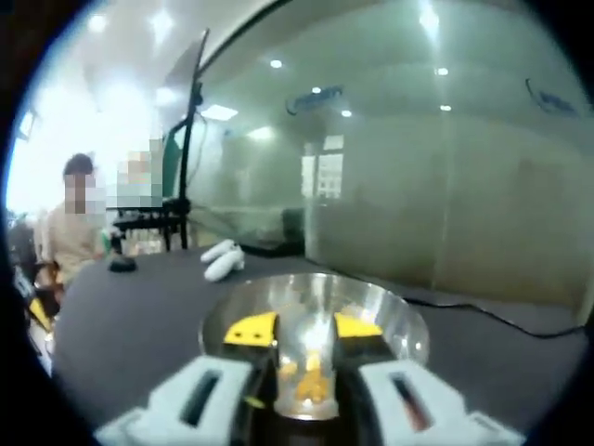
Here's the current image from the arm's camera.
Question: depth of point (445, 233)
Answer: 352 mm

Question: What's the camera's distance to point (472, 213)?
Answer: 302 mm

Question: Identify whichever of point (308, 201) and point (370, 144) lies farther from the camera.
Answer: point (308, 201)

Question: Give the 3D distance separating point (308, 201) and point (311, 171).
Answer: 94 mm

Question: Pick the nearer of point (311, 171) and point (209, 159).
Answer: point (311, 171)

Question: distance from camera to point (238, 209)?
Answer: 865 mm

